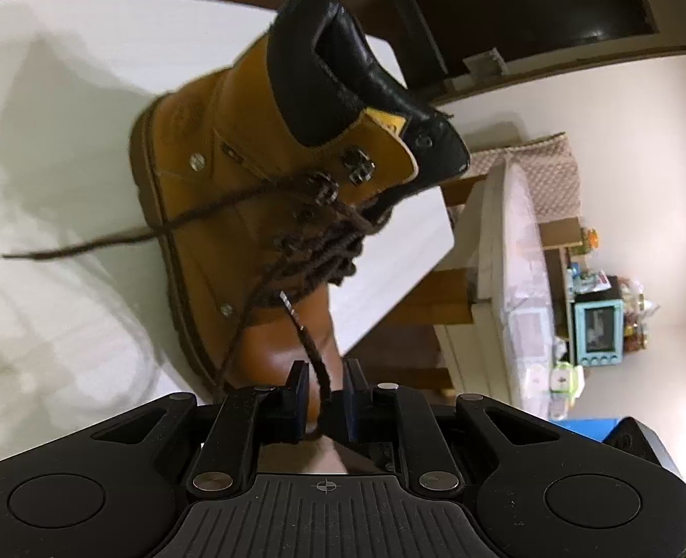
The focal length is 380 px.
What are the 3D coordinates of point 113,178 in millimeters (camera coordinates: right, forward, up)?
(-141, 201, 63)

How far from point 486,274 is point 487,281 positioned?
1.5cm

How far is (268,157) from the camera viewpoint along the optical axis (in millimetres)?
161

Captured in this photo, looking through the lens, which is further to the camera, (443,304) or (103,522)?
(443,304)

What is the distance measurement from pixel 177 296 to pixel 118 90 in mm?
147

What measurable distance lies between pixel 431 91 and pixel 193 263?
2780mm

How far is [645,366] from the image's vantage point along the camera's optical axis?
1.630 metres

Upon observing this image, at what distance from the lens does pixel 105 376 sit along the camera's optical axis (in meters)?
0.186

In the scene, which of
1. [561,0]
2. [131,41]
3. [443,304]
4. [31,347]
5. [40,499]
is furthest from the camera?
[561,0]

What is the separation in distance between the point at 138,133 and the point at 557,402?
1.459 meters

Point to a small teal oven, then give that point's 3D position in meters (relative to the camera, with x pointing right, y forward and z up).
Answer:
(599, 331), at (1.406, 1.749, -0.285)

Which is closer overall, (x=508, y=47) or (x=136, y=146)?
(x=136, y=146)

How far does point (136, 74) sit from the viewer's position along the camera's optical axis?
0.699 feet

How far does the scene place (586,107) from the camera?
4.877ft

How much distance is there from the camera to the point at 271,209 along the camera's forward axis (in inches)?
6.87

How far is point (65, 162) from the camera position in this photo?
17.5 cm

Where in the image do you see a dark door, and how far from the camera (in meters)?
[529, 0], 2.242 meters

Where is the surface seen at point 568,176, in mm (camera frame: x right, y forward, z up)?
(1064, 1535, 477)

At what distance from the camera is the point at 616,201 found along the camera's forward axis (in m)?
1.631
